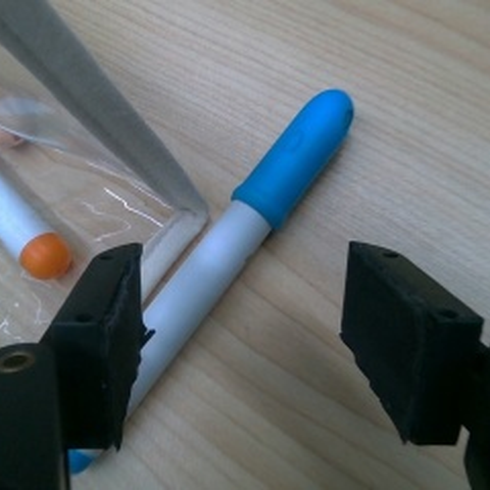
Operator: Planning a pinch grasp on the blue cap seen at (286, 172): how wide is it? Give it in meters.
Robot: 0.015
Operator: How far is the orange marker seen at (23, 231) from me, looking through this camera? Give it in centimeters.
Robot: 13.8
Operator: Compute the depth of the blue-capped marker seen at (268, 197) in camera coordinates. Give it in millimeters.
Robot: 125
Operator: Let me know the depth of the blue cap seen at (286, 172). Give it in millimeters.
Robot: 126
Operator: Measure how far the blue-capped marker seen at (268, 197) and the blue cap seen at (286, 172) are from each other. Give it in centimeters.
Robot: 0.9
